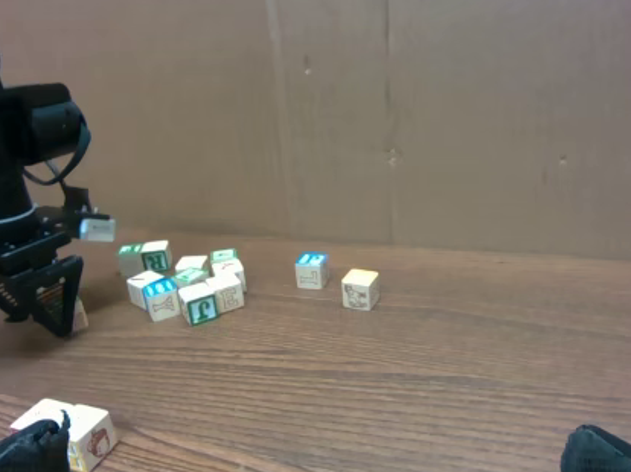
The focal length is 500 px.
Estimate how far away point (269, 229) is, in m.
0.715
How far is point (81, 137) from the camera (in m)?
0.464
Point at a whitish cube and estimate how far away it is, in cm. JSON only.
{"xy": [137, 282], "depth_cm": 53.3}
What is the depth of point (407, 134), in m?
0.587
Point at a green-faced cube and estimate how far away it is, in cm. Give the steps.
Pixel: (198, 300)
Endpoints: (194, 284), (203, 321)
Size in the image = √((203 - 194)² + (321 - 284)²) = 38 px
Real size ≈ 3.9 cm
Depth = focal length · real size / size in the image = 500 · 3.9 / 38 = 51.3 cm
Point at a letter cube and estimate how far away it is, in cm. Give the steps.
Pixel: (360, 282)
Endpoints: (360, 270), (360, 309)
Size in the image = 309 - 270 = 39 px
Real size ≈ 4.0 cm
Depth = focal length · real size / size in the image = 500 · 4.0 / 39 = 51.3 cm
